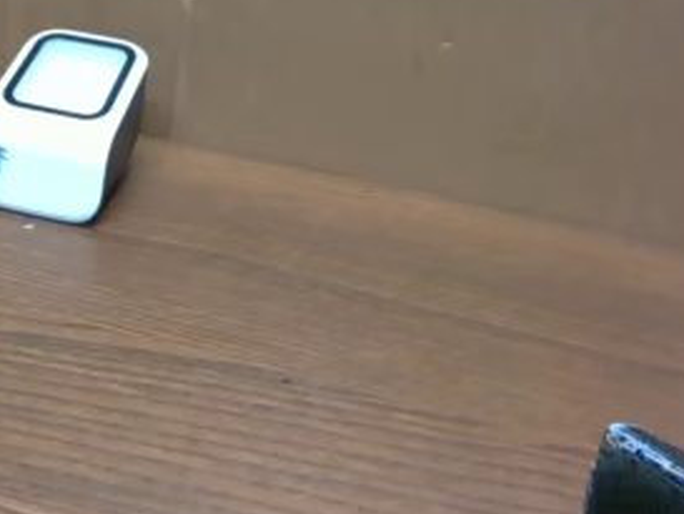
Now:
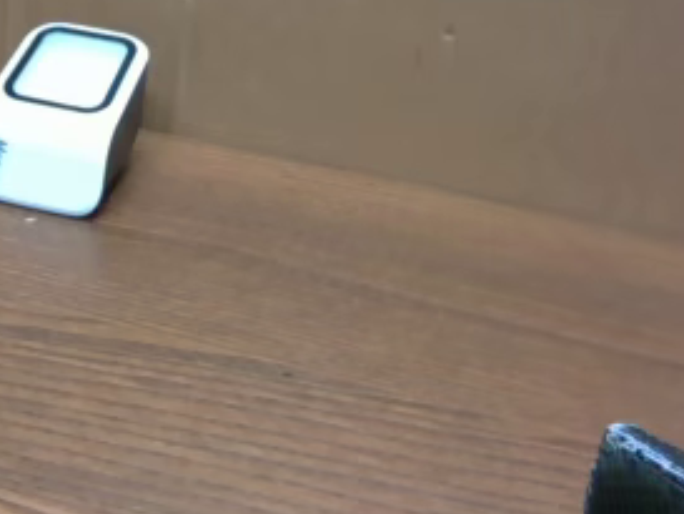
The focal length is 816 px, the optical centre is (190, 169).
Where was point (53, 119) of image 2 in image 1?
[53, 125]
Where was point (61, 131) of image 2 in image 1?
[60, 138]
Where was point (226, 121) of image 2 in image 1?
[225, 128]
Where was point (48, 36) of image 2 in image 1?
[48, 43]
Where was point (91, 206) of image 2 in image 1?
[90, 213]
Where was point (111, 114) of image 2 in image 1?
[110, 120]
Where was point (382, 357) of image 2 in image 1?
[380, 364]
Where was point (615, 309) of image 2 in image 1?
[613, 316]
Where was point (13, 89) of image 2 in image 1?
[13, 95]
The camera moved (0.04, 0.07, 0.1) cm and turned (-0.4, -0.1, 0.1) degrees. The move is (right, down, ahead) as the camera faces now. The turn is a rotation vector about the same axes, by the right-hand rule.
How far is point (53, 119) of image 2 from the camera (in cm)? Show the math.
Match in image 1: (53, 125)
Lens distortion: small
With the camera's turn undone = (53, 125) rotated by (0.4, 0.1, -0.1) degrees = (54, 120)
Disparity in x = 54 - 53 = 1 px, too small to triangulate
Depth ≈ 50.7 cm
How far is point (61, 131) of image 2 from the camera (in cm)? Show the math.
Match in image 1: (60, 138)
Lens distortion: small
With the camera's turn undone = (60, 138) rotated by (0.4, 0.1, -0.1) degrees = (61, 133)
Disparity in y = 133 - 131 = 2 px, too small to triangulate
Depth ≈ 50.3 cm
